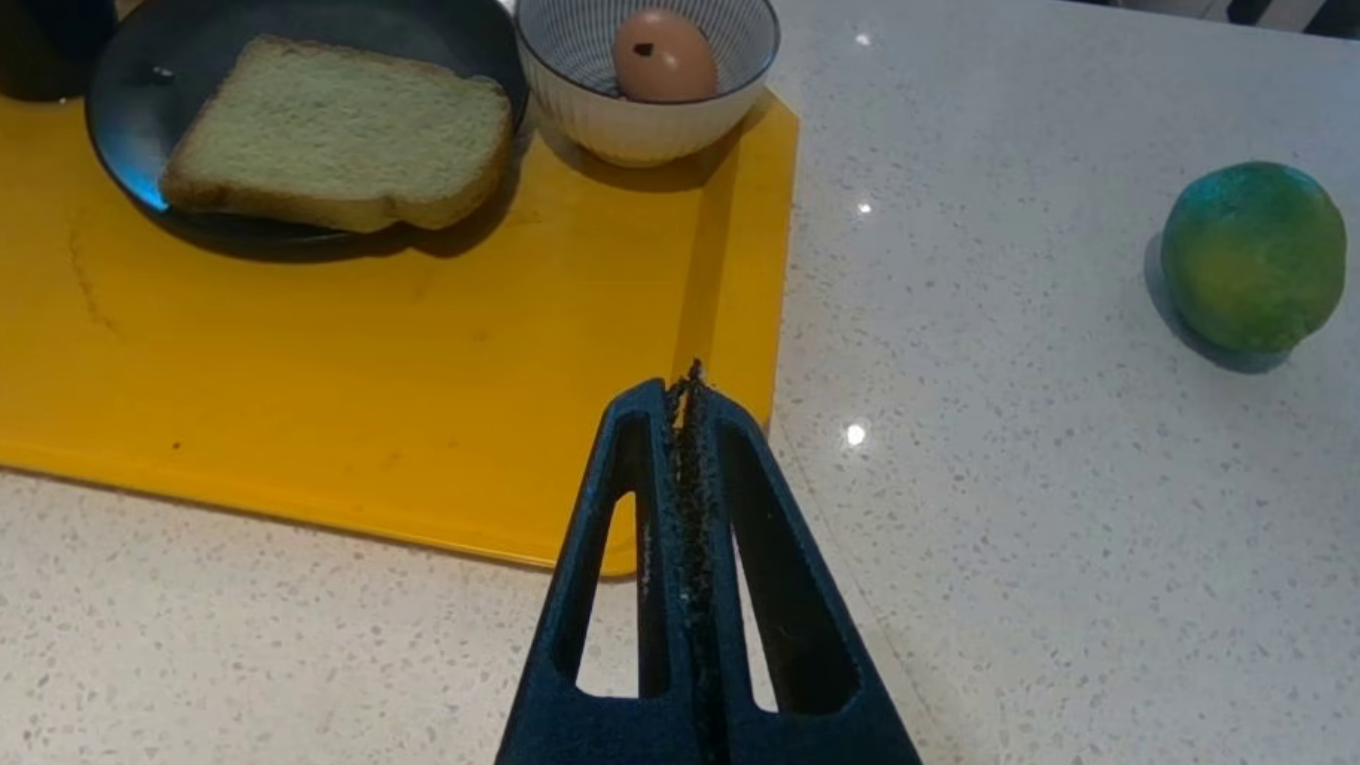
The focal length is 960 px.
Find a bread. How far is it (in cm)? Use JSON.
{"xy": [342, 137], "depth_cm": 40.5}
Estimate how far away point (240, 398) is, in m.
0.37
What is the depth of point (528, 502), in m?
0.35
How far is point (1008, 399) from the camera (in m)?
0.39
